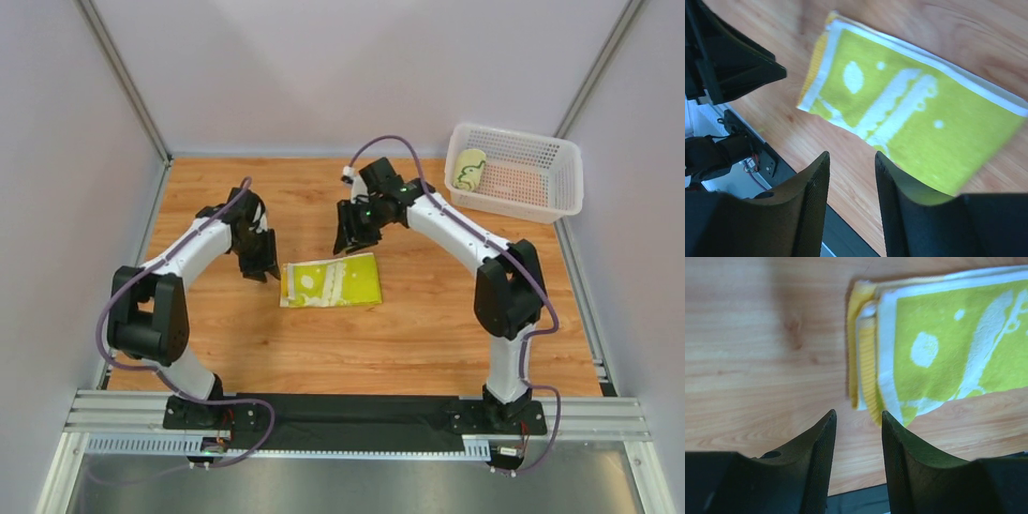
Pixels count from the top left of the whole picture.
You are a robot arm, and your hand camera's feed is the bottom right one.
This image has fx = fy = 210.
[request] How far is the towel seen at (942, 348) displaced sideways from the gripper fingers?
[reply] right 3.1 in
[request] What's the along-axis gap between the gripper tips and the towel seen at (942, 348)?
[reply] 2.9 in
